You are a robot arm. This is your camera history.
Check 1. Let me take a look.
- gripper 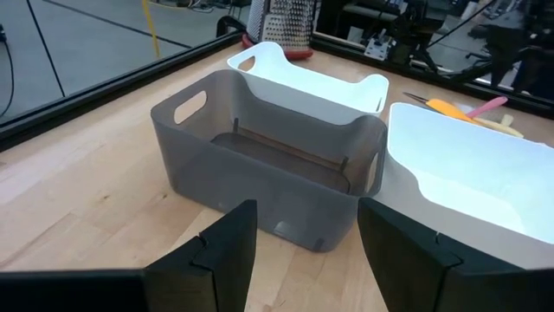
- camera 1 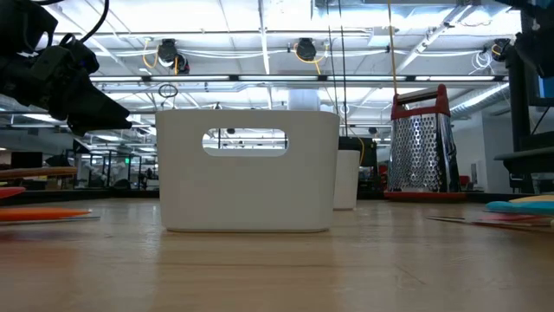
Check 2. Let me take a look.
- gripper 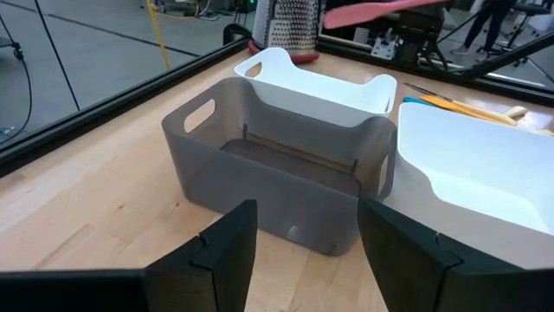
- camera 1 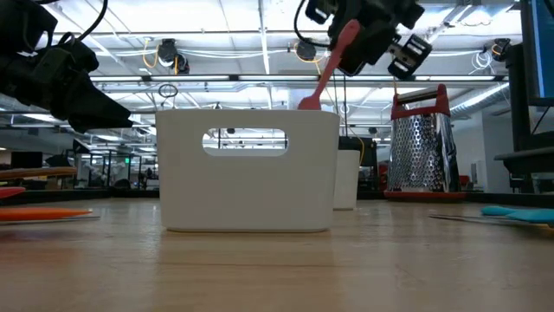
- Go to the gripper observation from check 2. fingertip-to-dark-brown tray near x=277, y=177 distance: 99mm
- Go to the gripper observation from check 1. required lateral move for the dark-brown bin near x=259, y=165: left
